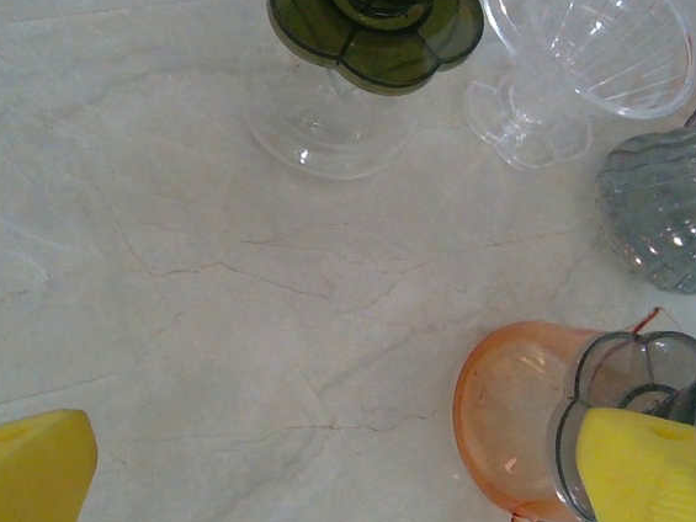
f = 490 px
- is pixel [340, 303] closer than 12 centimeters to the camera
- no
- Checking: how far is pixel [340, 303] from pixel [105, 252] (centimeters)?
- 12.4 centimeters
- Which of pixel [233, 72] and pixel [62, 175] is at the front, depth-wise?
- That's pixel [62, 175].
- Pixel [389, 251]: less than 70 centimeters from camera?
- yes
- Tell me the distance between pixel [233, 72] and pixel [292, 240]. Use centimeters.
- Straight line: 10.8 centimeters.
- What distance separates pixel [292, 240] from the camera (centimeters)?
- The depth is 26.7 centimeters.
